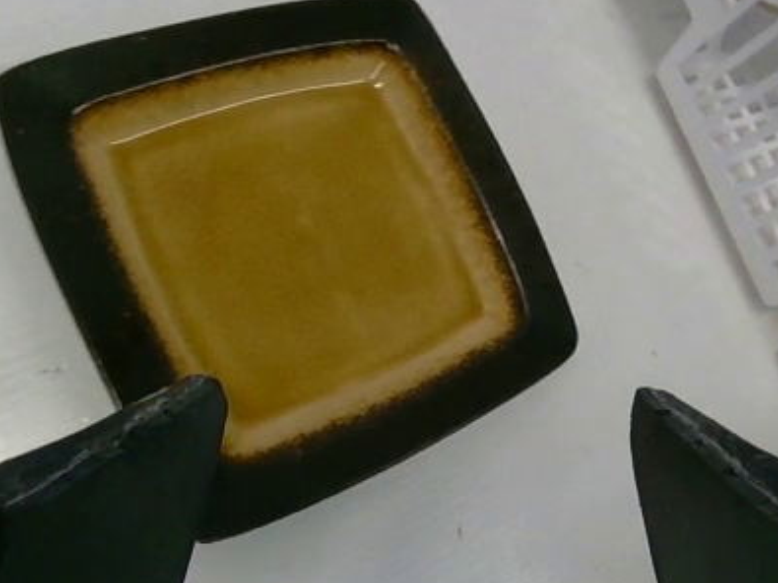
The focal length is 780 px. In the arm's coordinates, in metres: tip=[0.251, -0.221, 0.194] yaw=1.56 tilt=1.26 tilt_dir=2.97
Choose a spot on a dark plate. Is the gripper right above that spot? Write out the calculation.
Dark plate: at (40, 95)
Spot straight below the gripper: (253, 484)
Gap right in the picture: about -0.090 m
Gap up in the picture: about 0.132 m
Picture right, in the arm's axes = (cos(yaw), sin(yaw)) = (cos(1.56), sin(1.56)) = (0.011, 1.000)
Picture up, in the arm's axes = (-sin(yaw), cos(yaw)) = (-1.000, 0.011)
Move = gap right * picture right + gap up * picture up = -0.090 * (0.011, 1.000) + 0.132 * (-1.000, 0.011) = (-0.133, -0.089) m
Goal = tip + move = (0.251, -0.221) + (-0.133, -0.089) = (0.118, -0.310) m
Distance to move = sqrt((-0.133)^2 + (-0.089)^2) = 0.160 m
Lined up (within 0.02 m)? 0.160 >= 0.02, so no
